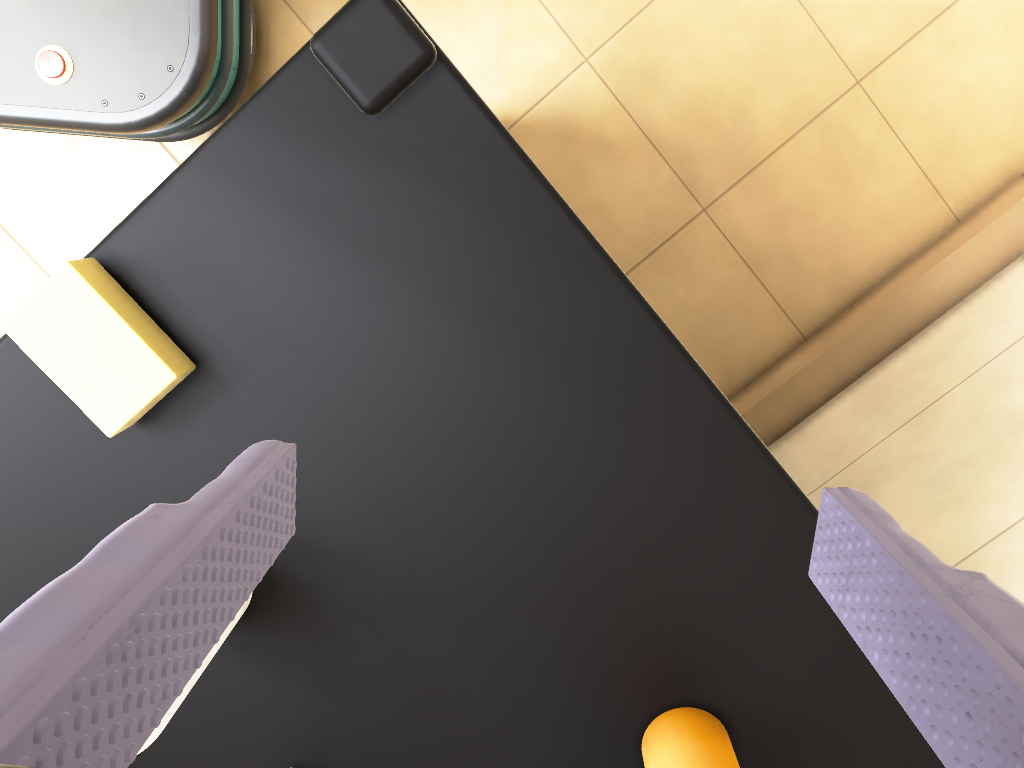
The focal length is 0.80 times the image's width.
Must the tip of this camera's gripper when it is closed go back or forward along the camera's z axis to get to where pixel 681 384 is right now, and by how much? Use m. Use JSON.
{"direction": "forward", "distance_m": 0.307}

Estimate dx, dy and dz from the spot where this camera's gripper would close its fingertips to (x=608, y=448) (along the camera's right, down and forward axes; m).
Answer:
(0.050, 0.010, 0.318)

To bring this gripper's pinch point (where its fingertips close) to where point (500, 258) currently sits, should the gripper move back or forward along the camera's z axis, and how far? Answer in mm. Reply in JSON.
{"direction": "forward", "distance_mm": 292}

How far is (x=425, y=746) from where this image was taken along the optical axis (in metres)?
0.58

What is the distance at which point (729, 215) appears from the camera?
1336mm

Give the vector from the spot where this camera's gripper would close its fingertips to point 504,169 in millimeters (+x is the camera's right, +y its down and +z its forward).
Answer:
(-15, -157, 280)

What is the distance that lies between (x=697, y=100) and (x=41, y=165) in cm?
106.2

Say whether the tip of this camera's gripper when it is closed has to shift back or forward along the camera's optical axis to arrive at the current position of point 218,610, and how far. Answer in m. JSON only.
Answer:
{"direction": "back", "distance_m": 0.051}

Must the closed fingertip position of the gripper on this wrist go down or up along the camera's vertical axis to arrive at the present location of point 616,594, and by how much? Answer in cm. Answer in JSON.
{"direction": "down", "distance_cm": 10.8}

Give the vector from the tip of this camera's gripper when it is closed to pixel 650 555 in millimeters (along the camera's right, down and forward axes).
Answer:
(80, 81, 333)

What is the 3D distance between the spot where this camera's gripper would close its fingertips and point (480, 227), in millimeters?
316

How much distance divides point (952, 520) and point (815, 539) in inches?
31.13

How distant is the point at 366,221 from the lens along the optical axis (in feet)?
1.62

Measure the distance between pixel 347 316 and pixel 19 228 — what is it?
1.14 meters

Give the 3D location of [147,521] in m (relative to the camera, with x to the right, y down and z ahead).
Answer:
(-0.066, 0.025, 0.150)

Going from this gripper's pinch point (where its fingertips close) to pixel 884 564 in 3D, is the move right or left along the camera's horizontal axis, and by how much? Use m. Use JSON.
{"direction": "right", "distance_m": 0.064}

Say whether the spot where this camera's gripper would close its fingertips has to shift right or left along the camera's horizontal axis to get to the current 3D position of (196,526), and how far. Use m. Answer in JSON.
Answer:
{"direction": "left", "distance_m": 0.068}

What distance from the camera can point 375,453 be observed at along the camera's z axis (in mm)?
528

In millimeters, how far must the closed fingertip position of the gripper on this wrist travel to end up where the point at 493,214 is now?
316

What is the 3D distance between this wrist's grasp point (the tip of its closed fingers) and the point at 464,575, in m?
0.35
